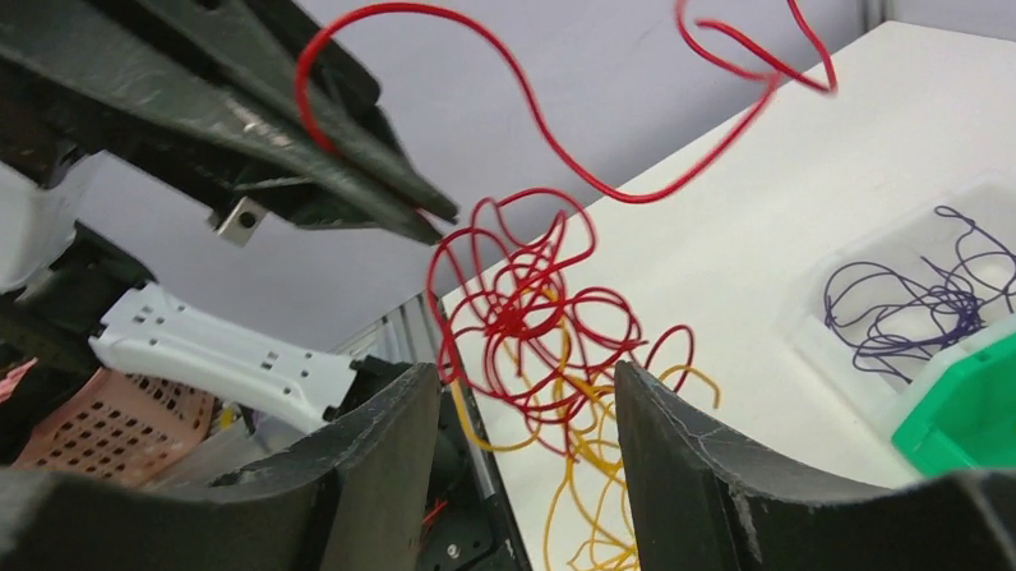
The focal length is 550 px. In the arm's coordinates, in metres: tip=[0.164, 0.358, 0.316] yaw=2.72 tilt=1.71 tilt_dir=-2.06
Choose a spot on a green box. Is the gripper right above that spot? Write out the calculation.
Green box: at (955, 434)
Spot straight below the gripper: below the picture
Gap right in the picture ≈ 0.171 m
Gap up in the picture ≈ 0.106 m
Picture right, in the arm's axes = (cos(yaw), sin(yaw)) = (cos(2.72), sin(2.72)) = (-0.912, 0.409)
Picture up, in the arm's axes = (-sin(yaw), cos(yaw)) = (-0.409, -0.912)
Move = gap right * picture right + gap up * picture up = 0.171 * (-0.912, 0.409) + 0.106 * (-0.409, -0.912) = (-0.199, -0.027) m
New position = tip + move = (0.164, 0.358) + (-0.199, -0.027) = (-0.035, 0.331) m
Length of the move = sqrt((-0.199)^2 + (-0.027)^2) = 0.201 m
Lined up (within 0.02 m)? 0.201 >= 0.02, so no
